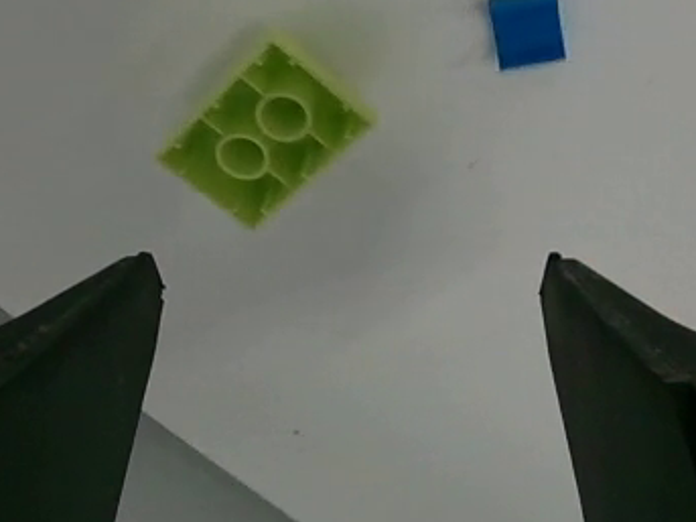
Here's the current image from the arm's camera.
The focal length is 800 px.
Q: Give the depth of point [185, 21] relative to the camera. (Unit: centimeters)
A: 19.5 centimeters
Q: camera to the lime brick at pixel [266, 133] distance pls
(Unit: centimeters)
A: 18.8 centimeters
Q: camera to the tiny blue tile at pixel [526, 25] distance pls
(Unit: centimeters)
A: 17.8 centimeters
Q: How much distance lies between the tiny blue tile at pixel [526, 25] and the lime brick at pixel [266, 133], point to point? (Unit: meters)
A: 0.066 meters
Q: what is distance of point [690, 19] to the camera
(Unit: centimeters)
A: 17.6 centimeters
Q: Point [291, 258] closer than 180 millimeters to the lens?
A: no
